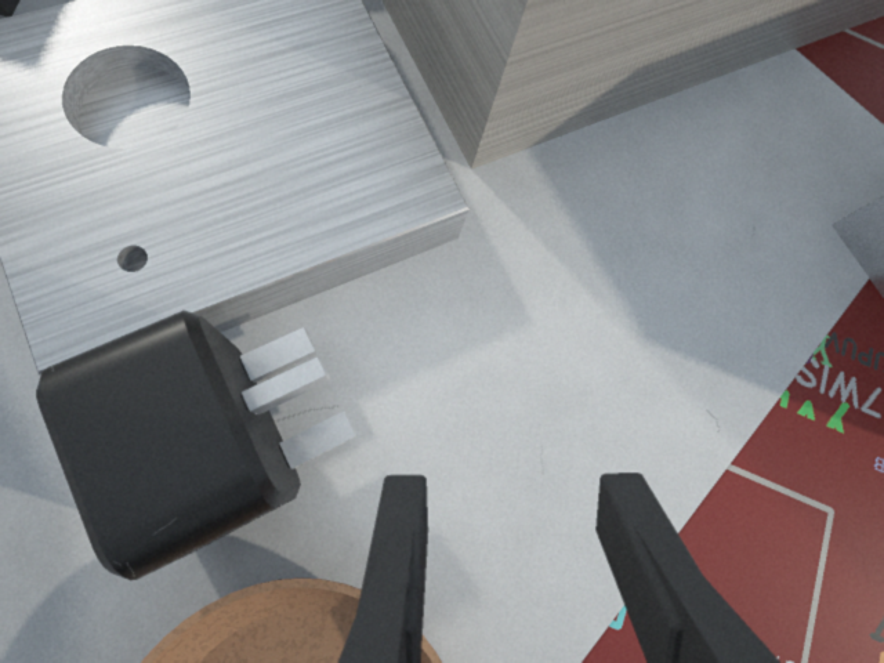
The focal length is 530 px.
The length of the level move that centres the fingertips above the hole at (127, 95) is 5.0 in.
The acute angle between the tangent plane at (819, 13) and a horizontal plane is 90°.
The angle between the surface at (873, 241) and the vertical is 0°.
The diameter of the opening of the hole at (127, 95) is 1.1 in.
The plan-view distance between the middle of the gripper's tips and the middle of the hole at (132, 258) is 3.7 in.
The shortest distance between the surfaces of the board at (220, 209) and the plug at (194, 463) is 0.2 in.
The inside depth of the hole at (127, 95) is 0.3 in.
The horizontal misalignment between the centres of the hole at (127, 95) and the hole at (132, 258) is 1.7 in.
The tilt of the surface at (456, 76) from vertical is 0°.
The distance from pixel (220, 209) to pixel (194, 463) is 2.5 in.
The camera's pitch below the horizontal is 74°.
